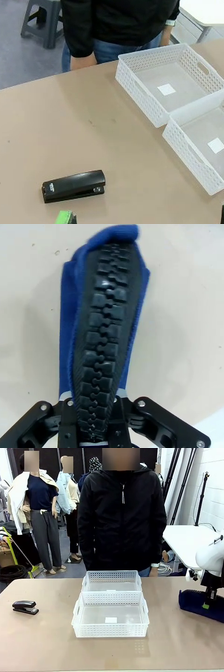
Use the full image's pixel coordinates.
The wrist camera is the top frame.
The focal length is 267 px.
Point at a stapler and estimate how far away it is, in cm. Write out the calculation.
Location: (73, 185)
Endpoints: (41, 191), (105, 181)
Size in pixels = sqrt((105 - 41)**2 + (191 - 181)**2) = 65 px
True size ~ 11.7 cm
Depth = focal length * true size / size in pixels = 267 * 11.7 / 65 = 48.1 cm
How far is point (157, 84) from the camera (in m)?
0.768
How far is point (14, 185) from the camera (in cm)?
46.5
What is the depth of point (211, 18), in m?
1.209
